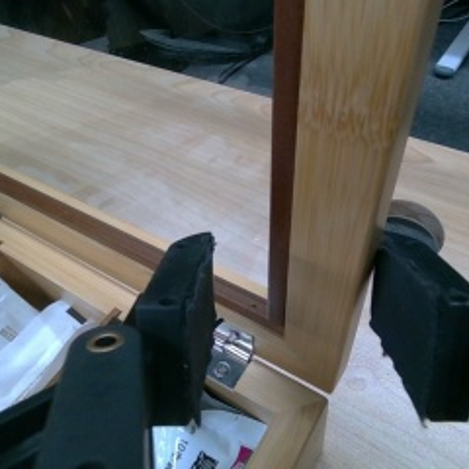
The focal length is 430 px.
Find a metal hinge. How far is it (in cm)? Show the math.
Pixel: (233, 350)
Edge pixels: (216, 378), (240, 330)
Size in pixels = sqrt((240 - 216)^2 + (378 - 330)^2) = 54 px
Actual size: about 1.7 cm
Depth = focal length * actual size / size in pixels = 430 * 1.7 / 54 = 13.5 cm
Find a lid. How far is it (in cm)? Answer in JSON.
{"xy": [151, 155], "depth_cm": 32.1}
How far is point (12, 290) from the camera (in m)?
0.19
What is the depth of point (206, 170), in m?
0.30
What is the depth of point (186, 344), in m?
0.07
